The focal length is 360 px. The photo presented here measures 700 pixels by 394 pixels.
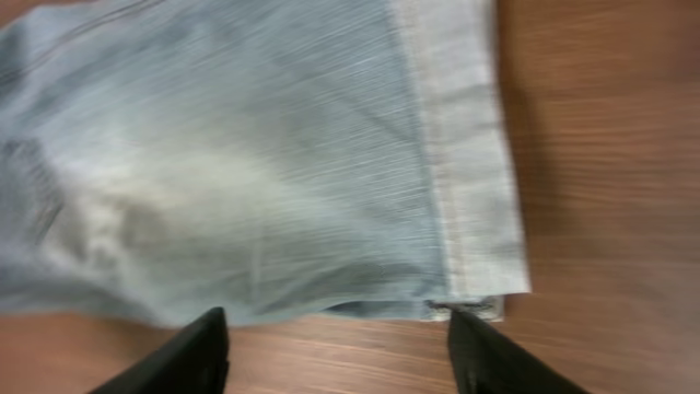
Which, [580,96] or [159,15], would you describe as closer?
[580,96]

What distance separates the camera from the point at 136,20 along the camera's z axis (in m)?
0.236

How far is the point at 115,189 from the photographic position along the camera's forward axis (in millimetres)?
277

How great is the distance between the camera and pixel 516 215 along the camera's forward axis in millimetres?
169

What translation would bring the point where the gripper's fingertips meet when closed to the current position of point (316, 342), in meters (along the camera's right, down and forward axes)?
(-0.020, 0.063, 0.143)

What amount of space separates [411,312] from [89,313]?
315mm

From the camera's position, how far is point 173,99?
0.775ft

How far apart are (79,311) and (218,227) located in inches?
8.49

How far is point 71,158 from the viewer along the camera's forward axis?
0.293 metres

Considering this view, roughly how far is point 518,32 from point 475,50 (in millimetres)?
19

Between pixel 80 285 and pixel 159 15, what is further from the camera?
pixel 80 285

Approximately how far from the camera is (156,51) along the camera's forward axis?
0.234 meters

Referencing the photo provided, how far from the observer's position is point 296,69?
197mm

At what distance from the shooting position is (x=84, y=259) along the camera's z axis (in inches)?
12.05

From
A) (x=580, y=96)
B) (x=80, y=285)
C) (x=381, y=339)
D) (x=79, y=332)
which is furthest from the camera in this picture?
(x=79, y=332)

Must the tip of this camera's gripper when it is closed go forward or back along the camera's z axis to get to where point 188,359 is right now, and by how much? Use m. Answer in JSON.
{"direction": "back", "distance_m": 0.026}

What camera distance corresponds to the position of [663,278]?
15.1 centimetres

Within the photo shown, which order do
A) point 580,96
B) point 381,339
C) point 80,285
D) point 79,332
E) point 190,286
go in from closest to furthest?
point 580,96 → point 381,339 → point 190,286 → point 80,285 → point 79,332

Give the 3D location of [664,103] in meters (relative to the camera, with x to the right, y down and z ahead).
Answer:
(0.125, -0.036, 0.139)

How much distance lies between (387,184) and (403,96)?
0.045m

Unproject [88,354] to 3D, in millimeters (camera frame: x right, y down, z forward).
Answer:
(-265, 162, 360)

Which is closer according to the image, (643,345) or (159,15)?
(643,345)

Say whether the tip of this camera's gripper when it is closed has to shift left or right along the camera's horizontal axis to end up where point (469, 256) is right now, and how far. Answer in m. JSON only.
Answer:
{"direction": "right", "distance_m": 0.062}

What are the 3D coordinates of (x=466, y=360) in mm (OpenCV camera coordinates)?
(28, 39, 83)

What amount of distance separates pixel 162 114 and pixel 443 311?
22.1 centimetres

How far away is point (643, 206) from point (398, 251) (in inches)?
4.35

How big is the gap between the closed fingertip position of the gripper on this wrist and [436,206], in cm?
10.1
